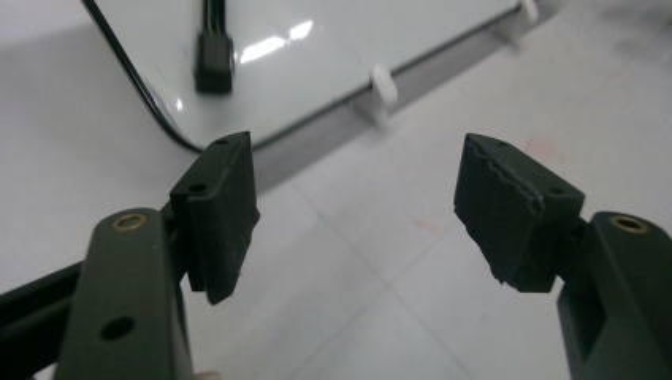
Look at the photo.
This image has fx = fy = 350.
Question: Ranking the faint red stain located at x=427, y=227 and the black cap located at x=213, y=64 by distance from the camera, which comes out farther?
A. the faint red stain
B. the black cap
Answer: A

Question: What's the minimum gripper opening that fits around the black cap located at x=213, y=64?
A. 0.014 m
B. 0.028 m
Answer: A

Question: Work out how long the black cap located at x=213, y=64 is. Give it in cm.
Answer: 2.6 cm

